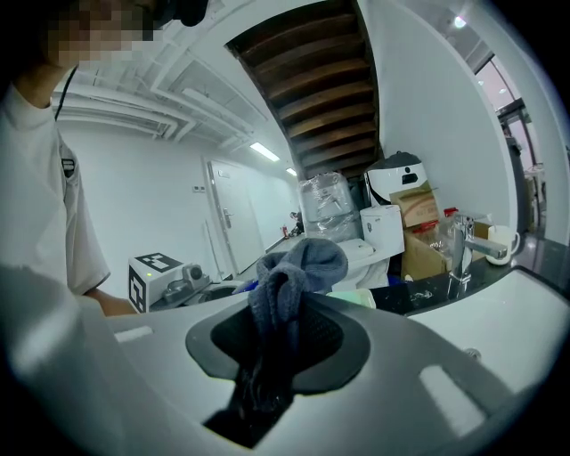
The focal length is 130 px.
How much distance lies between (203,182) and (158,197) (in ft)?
2.426

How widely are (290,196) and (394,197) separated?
14.281ft

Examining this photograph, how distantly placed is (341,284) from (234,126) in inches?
94.46

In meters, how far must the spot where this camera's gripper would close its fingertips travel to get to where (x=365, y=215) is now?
1.067

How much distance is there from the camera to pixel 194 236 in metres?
1.594

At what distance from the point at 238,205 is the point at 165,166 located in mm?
1367

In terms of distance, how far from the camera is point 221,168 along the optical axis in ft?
7.129

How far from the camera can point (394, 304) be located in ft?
0.765

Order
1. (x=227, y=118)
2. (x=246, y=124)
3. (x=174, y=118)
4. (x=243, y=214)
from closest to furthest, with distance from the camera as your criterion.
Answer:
(x=174, y=118) → (x=227, y=118) → (x=246, y=124) → (x=243, y=214)

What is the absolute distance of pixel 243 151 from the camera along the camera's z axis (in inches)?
114.51

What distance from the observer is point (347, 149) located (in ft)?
5.635

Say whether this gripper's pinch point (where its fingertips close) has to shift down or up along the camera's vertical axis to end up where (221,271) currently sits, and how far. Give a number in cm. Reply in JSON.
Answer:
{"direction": "down", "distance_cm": 63.9}

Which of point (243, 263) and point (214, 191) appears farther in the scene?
point (243, 263)

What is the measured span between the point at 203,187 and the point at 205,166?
1.225ft

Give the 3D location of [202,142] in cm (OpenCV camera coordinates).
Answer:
(-134.7, -139.3, 187.0)

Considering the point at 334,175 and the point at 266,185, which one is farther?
the point at 266,185

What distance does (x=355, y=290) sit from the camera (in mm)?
315

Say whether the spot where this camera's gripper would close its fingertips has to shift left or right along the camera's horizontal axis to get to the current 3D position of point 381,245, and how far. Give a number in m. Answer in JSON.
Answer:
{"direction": "right", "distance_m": 0.672}

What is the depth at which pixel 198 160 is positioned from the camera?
1788 millimetres

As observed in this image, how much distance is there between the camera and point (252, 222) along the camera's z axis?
2.748m

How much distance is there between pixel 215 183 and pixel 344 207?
1922 millimetres

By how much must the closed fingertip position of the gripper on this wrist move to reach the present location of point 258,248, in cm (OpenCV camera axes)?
(-48.8, 45.7, 264.7)

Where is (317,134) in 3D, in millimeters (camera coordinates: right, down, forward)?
(487, -1244, 1637)

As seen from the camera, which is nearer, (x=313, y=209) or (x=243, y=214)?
(x=313, y=209)

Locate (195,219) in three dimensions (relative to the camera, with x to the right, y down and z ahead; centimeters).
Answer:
(-118.0, -6.7, 164.5)

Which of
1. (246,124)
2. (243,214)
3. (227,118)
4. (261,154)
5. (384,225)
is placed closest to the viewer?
(384,225)

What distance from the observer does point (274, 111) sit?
1288 millimetres
